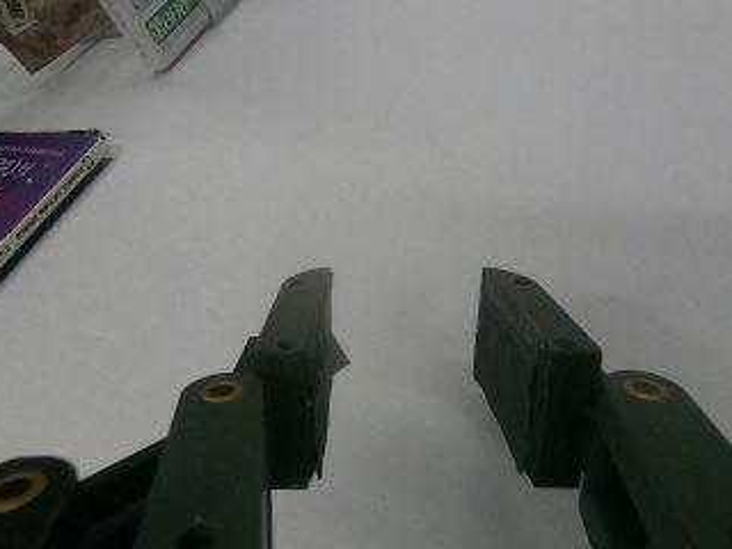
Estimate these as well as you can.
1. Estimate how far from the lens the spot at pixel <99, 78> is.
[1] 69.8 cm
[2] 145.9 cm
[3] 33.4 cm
3
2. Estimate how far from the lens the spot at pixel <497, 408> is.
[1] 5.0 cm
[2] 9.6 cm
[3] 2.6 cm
2
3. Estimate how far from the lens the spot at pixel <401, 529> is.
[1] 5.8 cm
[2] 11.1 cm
2
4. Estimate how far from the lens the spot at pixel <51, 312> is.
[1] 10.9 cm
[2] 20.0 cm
2
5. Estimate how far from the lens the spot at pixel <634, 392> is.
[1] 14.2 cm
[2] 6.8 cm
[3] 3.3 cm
2
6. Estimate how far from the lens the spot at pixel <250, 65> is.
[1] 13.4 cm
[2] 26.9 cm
2
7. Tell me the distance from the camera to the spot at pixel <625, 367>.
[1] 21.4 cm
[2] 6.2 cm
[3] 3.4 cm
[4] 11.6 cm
4
